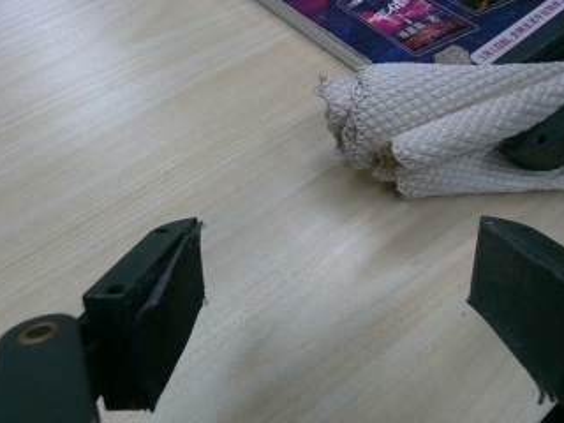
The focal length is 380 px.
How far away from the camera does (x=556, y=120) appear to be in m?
0.119

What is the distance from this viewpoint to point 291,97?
182 millimetres

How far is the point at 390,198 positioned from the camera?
0.491 ft

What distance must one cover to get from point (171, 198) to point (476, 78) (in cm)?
12.2

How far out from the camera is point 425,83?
0.408 ft

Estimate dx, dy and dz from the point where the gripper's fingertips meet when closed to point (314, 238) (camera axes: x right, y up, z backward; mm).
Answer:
(-5, -3, -31)

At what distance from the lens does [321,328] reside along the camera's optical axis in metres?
0.127

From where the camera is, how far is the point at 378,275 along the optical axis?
5.30 inches

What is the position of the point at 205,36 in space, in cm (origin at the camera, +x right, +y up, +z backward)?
(-4.1, 9.5, -21.0)

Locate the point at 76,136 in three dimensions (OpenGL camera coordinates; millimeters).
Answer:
(-93, 34, -180)

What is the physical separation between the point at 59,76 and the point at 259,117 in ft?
0.358

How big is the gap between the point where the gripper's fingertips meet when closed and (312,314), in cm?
3.3

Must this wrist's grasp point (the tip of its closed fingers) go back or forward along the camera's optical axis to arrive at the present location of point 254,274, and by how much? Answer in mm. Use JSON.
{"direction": "forward", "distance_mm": 27}

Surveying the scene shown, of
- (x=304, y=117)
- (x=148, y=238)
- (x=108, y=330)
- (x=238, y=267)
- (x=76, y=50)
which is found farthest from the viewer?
(x=76, y=50)

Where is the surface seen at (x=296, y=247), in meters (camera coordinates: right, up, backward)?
(0.006, -0.013, -0.143)

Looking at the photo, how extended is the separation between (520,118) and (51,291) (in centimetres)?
17.3

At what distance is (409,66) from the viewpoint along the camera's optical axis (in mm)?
131

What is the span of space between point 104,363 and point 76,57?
0.194m

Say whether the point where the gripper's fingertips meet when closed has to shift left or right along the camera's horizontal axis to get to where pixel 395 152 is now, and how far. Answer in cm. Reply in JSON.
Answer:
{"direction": "right", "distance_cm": 2.0}

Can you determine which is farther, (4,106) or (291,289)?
(4,106)

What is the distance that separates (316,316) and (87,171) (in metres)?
0.115

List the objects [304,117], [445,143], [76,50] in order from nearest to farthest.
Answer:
[445,143] < [304,117] < [76,50]

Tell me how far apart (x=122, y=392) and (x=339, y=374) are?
0.072m

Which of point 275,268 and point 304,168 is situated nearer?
point 275,268

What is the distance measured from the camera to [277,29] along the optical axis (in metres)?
0.208

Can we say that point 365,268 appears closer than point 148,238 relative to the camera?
No

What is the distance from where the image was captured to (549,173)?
13.9cm
